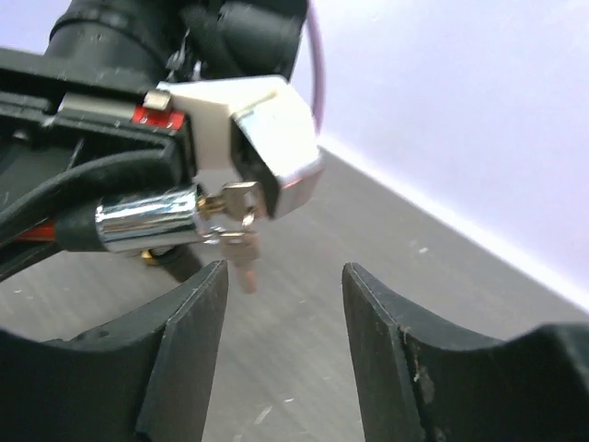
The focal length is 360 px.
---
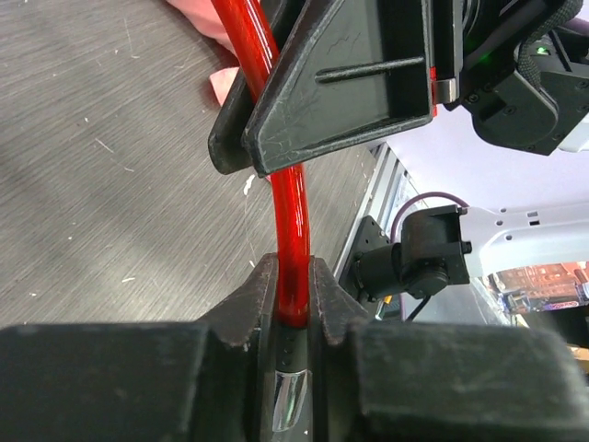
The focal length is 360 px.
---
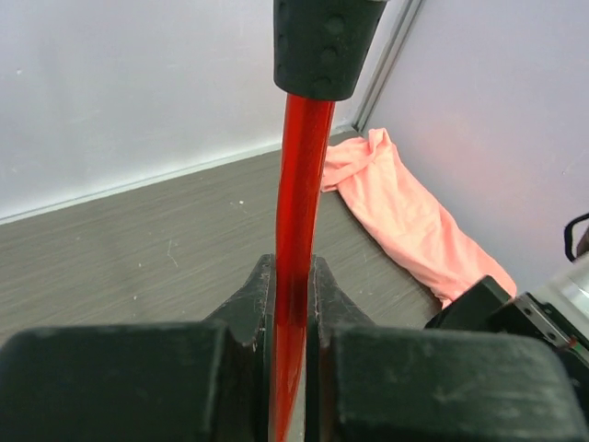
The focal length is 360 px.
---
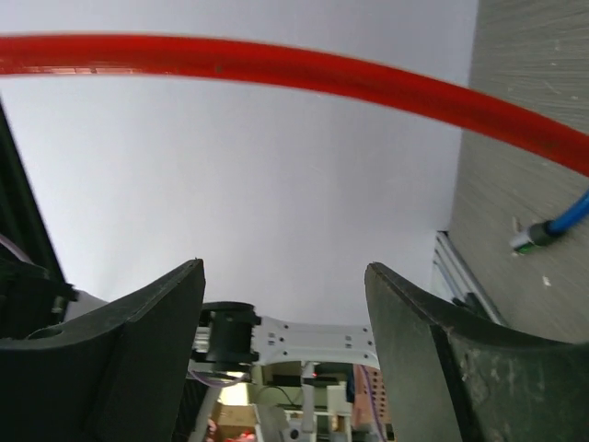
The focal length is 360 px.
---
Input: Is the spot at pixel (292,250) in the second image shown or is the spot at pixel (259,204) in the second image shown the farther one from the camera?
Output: the spot at pixel (259,204) in the second image shown
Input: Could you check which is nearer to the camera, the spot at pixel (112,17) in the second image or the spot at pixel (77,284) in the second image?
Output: the spot at pixel (77,284) in the second image
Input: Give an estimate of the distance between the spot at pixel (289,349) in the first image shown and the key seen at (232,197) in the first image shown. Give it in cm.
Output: approx. 22.4 centimeters
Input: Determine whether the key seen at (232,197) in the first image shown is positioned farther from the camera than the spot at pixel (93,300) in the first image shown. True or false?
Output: false
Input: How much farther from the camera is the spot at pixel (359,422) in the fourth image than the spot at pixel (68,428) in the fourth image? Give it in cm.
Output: approx. 92.8 centimeters
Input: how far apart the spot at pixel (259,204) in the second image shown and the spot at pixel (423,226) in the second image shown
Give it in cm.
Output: approx. 18.3 centimeters
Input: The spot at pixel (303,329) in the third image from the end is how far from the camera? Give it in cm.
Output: approx. 13.2 centimeters
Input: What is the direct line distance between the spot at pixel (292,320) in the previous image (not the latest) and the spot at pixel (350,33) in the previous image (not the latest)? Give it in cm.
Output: approx. 9.0 centimeters
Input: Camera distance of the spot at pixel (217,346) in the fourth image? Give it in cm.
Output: approx. 48.3 centimeters
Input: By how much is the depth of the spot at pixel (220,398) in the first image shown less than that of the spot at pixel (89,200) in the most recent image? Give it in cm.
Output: 55.6 centimeters
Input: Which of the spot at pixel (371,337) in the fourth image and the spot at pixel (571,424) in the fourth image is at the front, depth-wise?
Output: the spot at pixel (571,424) in the fourth image
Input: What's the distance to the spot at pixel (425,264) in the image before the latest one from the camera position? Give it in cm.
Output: approx. 65.4 centimeters
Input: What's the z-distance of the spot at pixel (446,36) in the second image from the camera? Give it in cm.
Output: approx. 14.3 centimeters
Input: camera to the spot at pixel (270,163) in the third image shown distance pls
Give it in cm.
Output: approx. 79.3 centimeters
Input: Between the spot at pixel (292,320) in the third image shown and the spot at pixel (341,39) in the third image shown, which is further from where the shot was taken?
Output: the spot at pixel (292,320) in the third image shown
